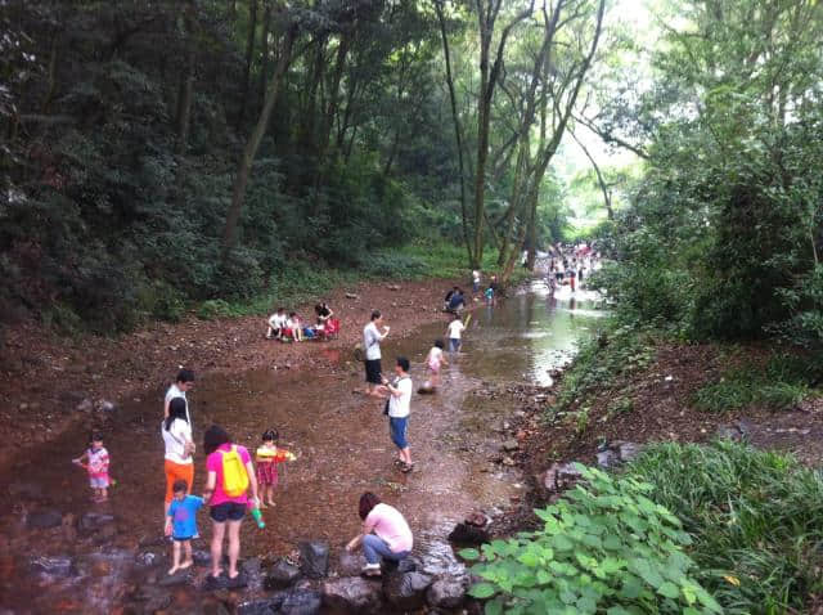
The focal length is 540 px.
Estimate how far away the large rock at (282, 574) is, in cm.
512.5
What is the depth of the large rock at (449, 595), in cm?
484.8
